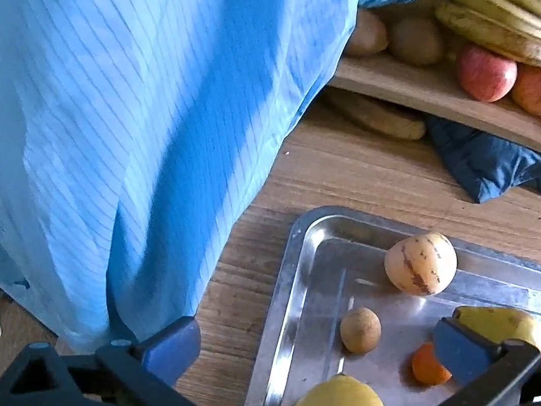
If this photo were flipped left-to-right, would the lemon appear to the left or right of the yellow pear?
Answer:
right
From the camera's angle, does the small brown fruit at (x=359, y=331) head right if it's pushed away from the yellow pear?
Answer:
no
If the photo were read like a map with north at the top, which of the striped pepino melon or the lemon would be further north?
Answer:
the striped pepino melon
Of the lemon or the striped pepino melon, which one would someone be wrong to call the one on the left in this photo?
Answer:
the striped pepino melon
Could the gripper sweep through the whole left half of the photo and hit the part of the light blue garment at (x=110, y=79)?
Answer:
yes
